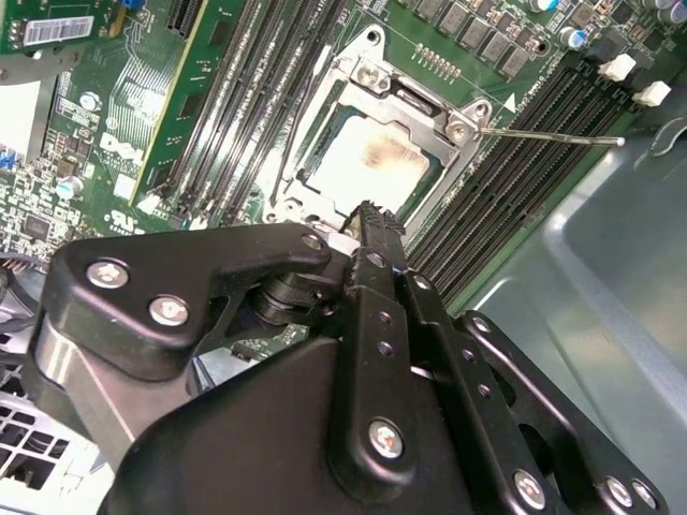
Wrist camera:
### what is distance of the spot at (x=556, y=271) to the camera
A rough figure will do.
It's about 8 in away.

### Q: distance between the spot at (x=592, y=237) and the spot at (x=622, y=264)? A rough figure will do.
That's roughly 1 in.

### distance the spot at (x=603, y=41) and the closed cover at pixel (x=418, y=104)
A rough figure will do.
Around 3 in.

